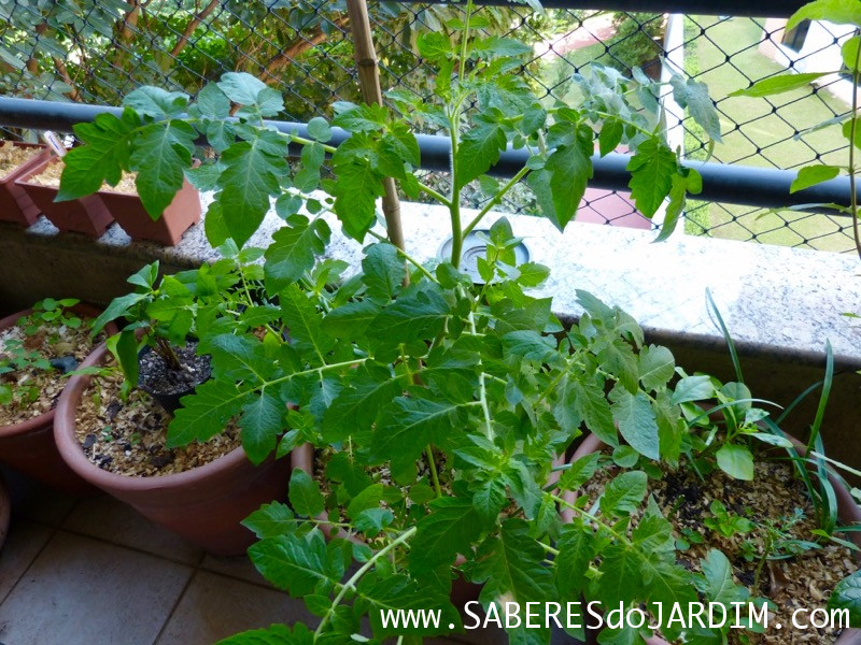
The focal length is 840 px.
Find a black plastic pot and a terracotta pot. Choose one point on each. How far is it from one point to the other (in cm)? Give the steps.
Black plastic pot: at (161, 397), depth ≈ 112.6 cm
Terracotta pot: at (185, 491), depth ≈ 106.6 cm
Gap in the image plane ≈ 12.5 cm
Depth gap = 112.6 − 106.6 = 6.0 cm
Total distance = √(gap in the image plane² + depth gap²) = √(12.5² + 6.0²) = 13.9 cm
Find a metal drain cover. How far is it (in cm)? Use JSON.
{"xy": [477, 253], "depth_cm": 111.2}
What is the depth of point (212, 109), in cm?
74.1
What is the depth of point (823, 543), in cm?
98.1
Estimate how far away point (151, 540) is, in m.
1.268
